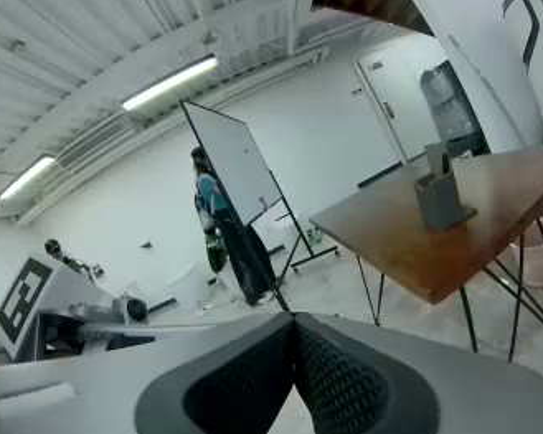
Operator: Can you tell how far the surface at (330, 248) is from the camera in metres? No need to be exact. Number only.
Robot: 2.8
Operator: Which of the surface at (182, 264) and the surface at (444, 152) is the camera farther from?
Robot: surface at (182, 264)
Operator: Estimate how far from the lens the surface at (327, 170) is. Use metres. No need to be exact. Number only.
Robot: 3.7
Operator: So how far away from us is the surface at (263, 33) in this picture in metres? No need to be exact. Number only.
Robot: 2.7
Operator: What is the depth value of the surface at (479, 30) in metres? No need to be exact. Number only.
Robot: 0.9
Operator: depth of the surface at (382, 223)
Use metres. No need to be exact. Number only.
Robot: 0.7
